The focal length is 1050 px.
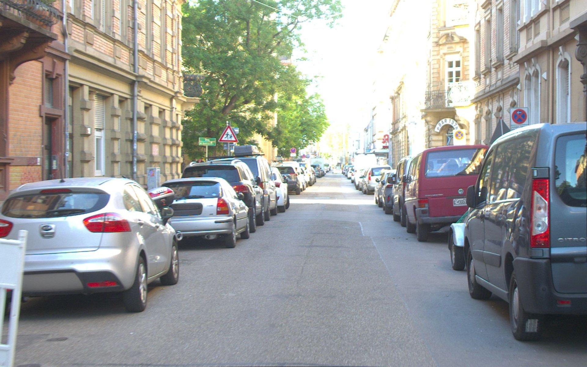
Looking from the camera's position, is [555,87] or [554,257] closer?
[554,257]

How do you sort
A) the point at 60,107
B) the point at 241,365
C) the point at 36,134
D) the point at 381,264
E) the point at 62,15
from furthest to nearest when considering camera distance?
the point at 60,107
the point at 36,134
the point at 62,15
the point at 381,264
the point at 241,365

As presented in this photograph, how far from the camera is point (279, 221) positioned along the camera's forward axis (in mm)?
28834

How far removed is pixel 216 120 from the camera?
184 feet

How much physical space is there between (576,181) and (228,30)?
46.3 meters

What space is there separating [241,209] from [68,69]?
6.80m

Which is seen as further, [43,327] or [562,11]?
[562,11]

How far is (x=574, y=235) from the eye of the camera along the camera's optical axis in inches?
337

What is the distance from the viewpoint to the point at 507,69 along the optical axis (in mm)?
35900

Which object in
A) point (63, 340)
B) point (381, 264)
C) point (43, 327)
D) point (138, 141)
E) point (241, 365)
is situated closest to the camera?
point (241, 365)

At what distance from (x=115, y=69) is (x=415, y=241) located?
36.0 ft

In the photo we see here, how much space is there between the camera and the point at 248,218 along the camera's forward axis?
20.6 m

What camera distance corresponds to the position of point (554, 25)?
27.2 m

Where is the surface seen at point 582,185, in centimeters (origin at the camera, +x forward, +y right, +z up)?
(864, 240, -5)

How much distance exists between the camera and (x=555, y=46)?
26.7m

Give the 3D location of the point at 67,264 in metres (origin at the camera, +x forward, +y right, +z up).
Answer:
(10.53, -2.26, -0.84)

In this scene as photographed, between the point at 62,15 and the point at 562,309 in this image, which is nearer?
the point at 562,309

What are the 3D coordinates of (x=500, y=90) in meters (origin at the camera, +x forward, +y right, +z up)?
(36.26, 7.24, 3.05)

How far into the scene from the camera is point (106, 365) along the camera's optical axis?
27.1 feet

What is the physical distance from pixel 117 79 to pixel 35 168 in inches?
320

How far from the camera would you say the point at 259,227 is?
2464cm

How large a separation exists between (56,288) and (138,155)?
22.2 metres

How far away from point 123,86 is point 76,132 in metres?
6.04
